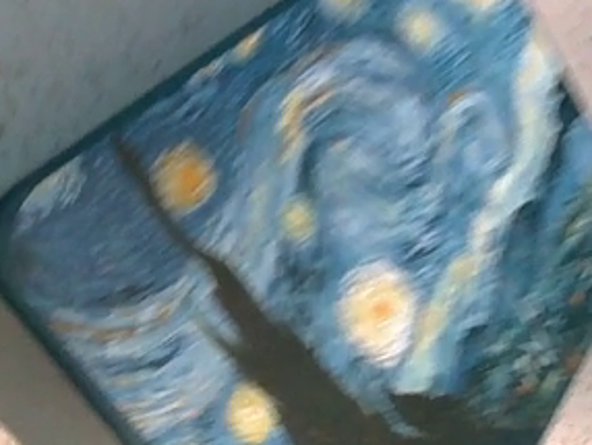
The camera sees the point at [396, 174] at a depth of 19.1 cm.
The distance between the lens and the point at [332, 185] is 17.9 cm.
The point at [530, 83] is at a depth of 23.1 cm.
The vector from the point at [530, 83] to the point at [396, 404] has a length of 10.7 cm.
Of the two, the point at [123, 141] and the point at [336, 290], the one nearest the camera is the point at [123, 141].
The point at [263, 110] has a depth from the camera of 17.2 cm.
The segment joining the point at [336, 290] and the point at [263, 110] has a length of 4.2 cm.
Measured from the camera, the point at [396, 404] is 17.9 cm away.
